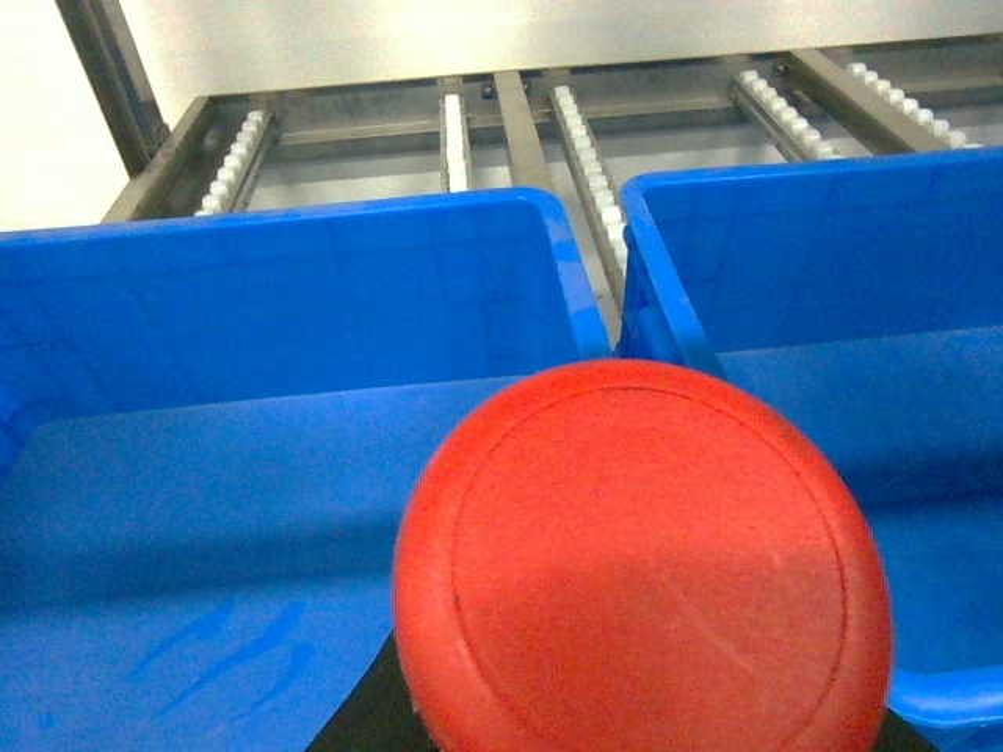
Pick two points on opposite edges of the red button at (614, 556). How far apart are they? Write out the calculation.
Actual size: about 5.2 cm
Opposite edges: (397, 556), (876, 556)
Size in the image = 876 - 397 = 479 px
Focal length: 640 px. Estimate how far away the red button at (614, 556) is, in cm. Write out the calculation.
Distance from the camera = focal length * actual size / size in the image = 640 * 5.2 / 479 = 6.9 cm
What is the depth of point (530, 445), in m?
0.07
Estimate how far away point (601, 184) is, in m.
0.75
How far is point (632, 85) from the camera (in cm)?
95.6
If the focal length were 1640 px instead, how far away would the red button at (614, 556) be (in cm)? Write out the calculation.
Distance from the camera = focal length * actual size / size in the image = 1640 * 5.2 / 479 = 17.8 cm
